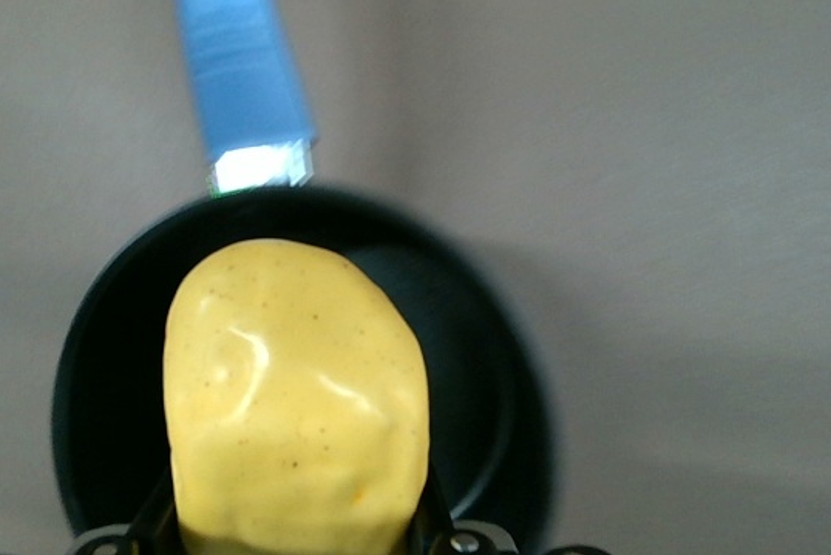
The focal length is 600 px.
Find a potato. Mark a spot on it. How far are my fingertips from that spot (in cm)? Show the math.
Where the fingertips would meet: at (301, 490), depth ≈ 16.4 cm
Potato: at (297, 398), depth ≈ 12.3 cm
Forward = object depth - fingertip depth = 12.3 - 16.4 = -4.1 cm
Right of the fingertips ≈ 0.2 cm
Down from the fingertips ≈ -3.4 cm
Straight-line distance = √(forward² + right² + down²) = √((-4.1)² + 0.2² + (-3.4)²) = 5.3 cm
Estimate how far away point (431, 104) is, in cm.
26.1
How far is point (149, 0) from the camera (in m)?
0.289
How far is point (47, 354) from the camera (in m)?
0.307
